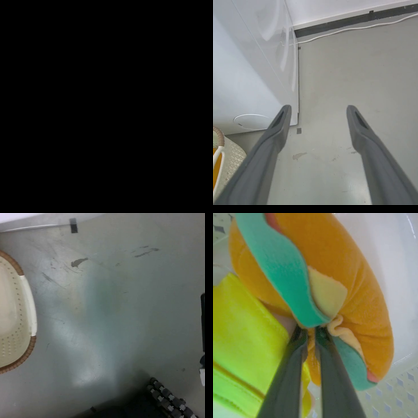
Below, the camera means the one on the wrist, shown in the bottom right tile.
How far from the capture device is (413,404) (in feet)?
0.414

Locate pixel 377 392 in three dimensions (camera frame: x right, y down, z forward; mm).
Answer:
(67, 84, 152)

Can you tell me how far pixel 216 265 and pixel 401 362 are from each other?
0.212 metres

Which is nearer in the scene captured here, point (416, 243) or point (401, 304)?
point (416, 243)

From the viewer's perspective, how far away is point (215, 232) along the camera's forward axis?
10.6 centimetres

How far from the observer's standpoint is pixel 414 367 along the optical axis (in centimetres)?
14.6

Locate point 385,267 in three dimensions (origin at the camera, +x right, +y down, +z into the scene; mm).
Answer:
(66, -46, 131)

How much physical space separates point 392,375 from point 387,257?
12.6cm

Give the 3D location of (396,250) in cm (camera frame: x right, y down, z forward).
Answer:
(7.4, -6.0, 12.4)

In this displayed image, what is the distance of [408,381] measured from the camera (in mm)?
142

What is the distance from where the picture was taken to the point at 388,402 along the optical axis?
5.41 inches

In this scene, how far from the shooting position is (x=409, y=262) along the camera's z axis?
0.125 m

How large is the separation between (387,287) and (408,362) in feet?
0.281

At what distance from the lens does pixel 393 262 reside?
0.422 ft

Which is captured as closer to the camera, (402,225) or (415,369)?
(402,225)

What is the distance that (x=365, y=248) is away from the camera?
4.92 inches

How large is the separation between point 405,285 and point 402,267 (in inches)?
0.69

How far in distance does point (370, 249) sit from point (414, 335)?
0.329ft

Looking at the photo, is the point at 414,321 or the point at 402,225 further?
the point at 414,321

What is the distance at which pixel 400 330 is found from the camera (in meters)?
0.150

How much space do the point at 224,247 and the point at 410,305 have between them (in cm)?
18.3
